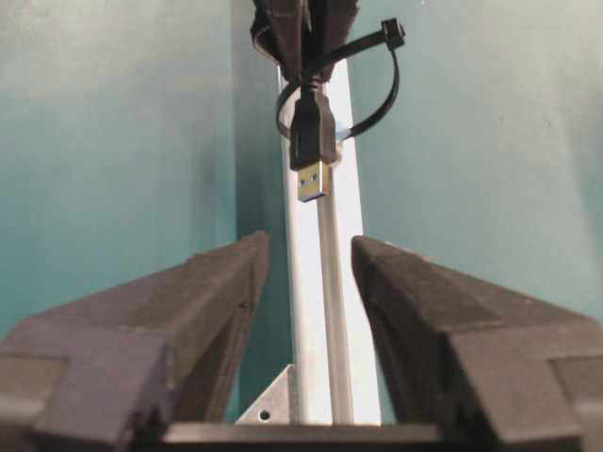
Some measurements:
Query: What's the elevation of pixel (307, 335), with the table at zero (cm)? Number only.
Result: 2.6
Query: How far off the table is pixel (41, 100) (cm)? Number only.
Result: 0.0
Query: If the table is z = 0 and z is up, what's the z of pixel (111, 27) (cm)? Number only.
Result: 0.0
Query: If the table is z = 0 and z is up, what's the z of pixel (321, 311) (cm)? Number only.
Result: 2.5
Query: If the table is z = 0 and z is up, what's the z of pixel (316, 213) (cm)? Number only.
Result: 2.4
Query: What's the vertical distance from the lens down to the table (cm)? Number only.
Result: 25.3
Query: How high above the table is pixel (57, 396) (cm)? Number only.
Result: 19.2
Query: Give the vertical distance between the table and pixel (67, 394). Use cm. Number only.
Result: 19.2
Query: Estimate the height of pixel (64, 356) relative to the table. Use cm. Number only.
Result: 18.8
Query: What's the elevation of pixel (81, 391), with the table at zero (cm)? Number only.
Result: 19.2
